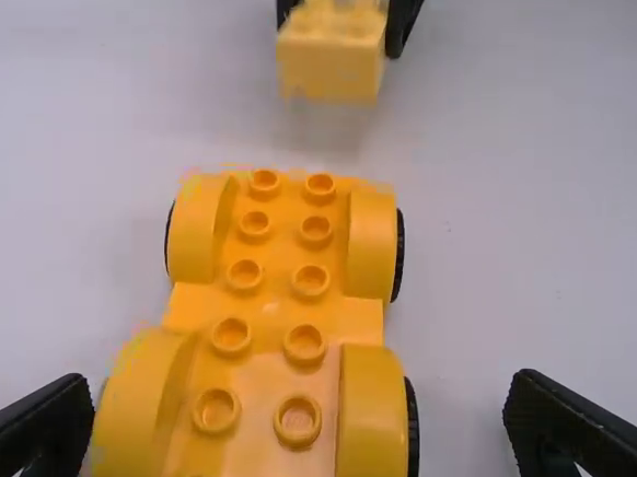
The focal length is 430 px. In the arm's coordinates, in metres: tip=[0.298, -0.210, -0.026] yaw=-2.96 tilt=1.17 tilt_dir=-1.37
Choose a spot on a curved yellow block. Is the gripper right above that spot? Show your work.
Curved yellow block: pixel (372, 422)
Going straight down, the gripper lands at: (300, 395)
Offset right in the image ~ 0.013 m
Offset up in the image ~ -0.011 m
Image right, in the arm's axes = (cos(yaw), sin(yaw)) = (cos(-2.96), sin(-2.96)) = (-0.984, -0.181)
Image up, in the arm's axes = (-sin(yaw), cos(yaw)) = (0.181, -0.984)
Move = offset right * image right + offset up * image up = 0.013 * (-0.984, -0.181) + (-0.011) * (0.181, -0.984) = (-0.015, 0.008) m
Target = tip + move = (0.298, -0.210) + (-0.015, 0.008) = (0.283, -0.202) m
Distance to move = sqrt((-0.015)**2 + 0.008**2) = 0.017 m
Lined up (within 0.02 m)? 0.017 < 0.02, so yes
